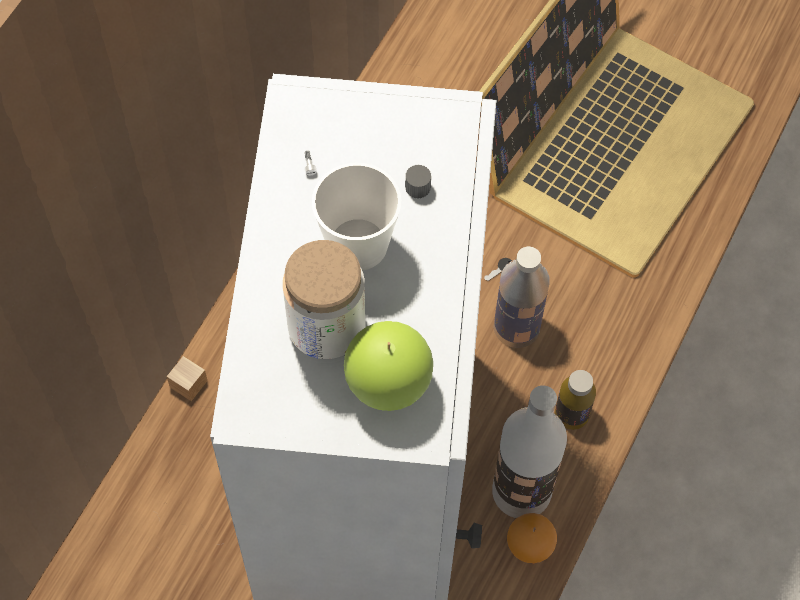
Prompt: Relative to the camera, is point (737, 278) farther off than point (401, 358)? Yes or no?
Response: yes

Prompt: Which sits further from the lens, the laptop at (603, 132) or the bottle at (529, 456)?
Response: laptop

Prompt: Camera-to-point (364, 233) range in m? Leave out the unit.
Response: 1.50

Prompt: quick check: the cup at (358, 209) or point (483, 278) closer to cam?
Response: cup at (358, 209)

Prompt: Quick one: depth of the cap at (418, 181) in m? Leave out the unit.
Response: 1.50

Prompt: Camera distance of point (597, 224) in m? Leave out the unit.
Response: 2.17

